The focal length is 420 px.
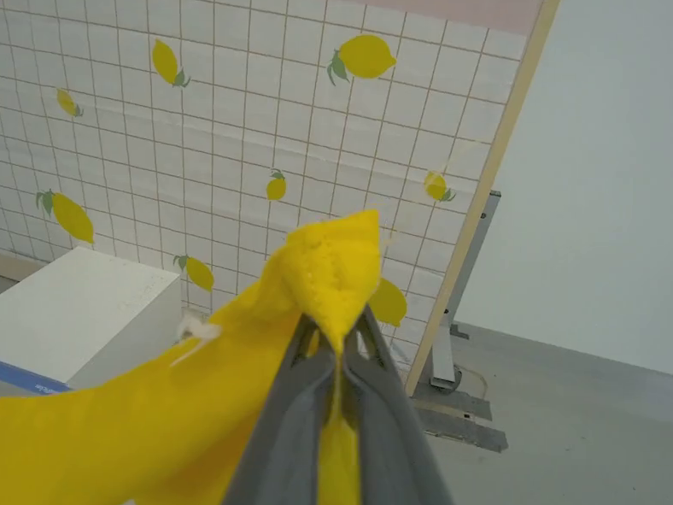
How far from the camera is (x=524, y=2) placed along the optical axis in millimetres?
491

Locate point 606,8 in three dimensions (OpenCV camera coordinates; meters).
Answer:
(0.374, -0.338, 0.593)

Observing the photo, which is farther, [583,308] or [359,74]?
[583,308]

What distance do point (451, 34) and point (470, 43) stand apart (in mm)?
25

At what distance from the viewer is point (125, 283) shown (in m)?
0.727

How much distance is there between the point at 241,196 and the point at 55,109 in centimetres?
33.5

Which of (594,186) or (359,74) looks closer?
(359,74)

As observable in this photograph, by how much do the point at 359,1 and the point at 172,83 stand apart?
0.286 meters

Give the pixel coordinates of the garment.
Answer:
(32, 455)

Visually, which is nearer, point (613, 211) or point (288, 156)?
point (288, 156)

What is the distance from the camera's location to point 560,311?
0.825 meters

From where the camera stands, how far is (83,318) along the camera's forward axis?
64.0cm

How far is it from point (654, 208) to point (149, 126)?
0.822 m

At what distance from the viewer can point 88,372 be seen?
577 millimetres

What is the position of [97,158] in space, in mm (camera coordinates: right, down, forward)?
(-399, -157, 694)

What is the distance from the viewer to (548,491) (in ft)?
2.209

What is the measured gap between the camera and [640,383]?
34.47 inches

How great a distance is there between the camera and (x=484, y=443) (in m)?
0.739
